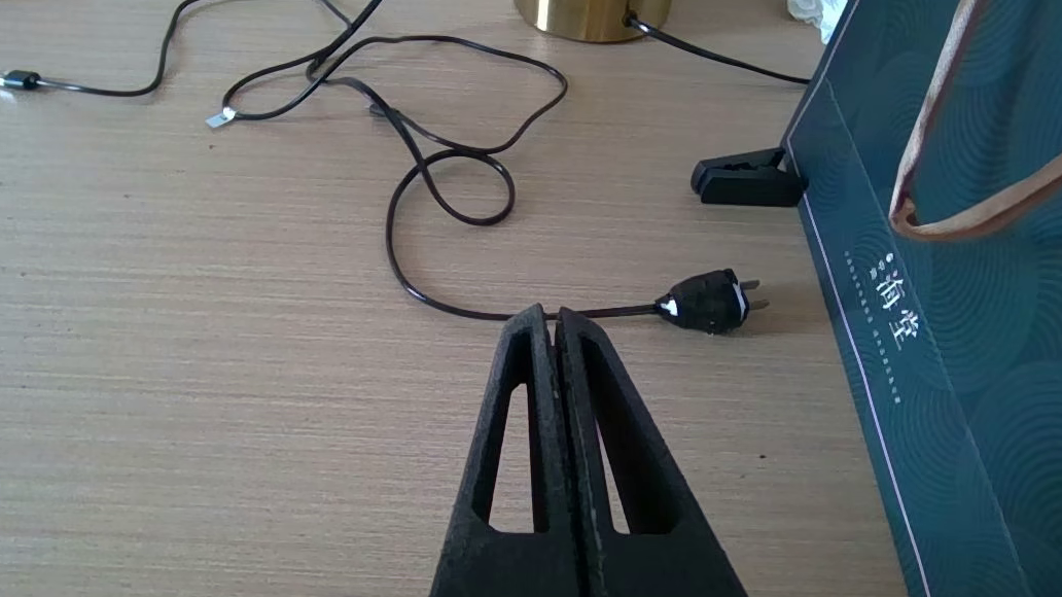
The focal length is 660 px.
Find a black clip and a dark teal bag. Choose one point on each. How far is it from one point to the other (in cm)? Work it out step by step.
Black clip: at (744, 177), depth ≈ 42.0 cm
Dark teal bag: at (997, 289), depth ≈ 25.8 cm
Difference in the image plane ≈ 9.5 cm
Depth difference = 42.0 − 25.8 = 16.2 cm
Straight-line distance = √(difference in the image plane² + depth difference²) = √(9.5² + 16.2²) = 18.8 cm
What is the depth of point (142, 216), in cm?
39.5
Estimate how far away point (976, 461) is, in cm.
26.5
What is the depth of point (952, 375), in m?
0.281
